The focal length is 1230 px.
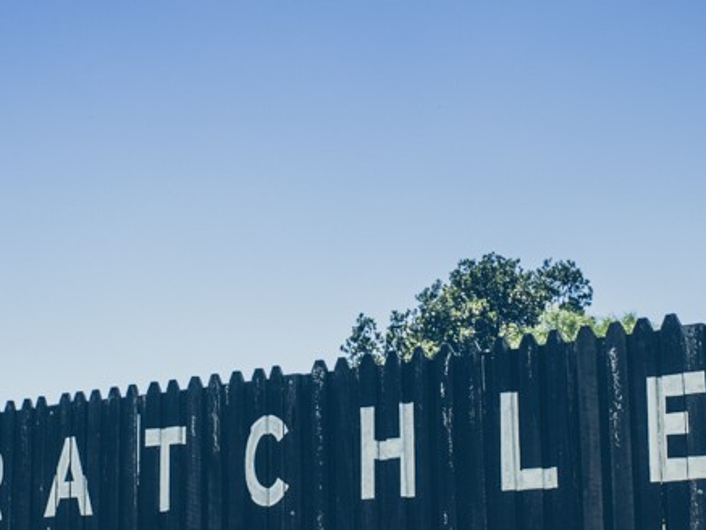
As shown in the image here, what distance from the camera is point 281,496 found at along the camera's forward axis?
864 cm

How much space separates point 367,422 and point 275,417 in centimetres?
77

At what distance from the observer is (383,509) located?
823cm

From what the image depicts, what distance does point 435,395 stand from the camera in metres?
8.27

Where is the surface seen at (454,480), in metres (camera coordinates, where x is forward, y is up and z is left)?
(8.02, -1.40, -0.65)

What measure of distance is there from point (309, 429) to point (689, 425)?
258 centimetres

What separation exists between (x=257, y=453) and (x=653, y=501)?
2827 millimetres

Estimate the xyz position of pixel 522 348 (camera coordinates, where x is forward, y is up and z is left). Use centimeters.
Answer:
(805, -54, -107)

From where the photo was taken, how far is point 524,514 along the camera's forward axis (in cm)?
777

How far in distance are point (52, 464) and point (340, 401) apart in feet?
9.14

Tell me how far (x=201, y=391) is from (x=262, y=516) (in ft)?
3.72

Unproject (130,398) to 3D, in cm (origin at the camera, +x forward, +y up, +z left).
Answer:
(961, -106, 176)

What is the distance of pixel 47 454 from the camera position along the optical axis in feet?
32.6

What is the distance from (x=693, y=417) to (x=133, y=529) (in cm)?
424

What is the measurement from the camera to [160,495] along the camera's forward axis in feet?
30.2

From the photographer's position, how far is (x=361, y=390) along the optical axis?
8.55 metres

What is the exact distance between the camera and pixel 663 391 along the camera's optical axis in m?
7.59

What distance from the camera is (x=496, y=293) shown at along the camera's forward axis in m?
48.5
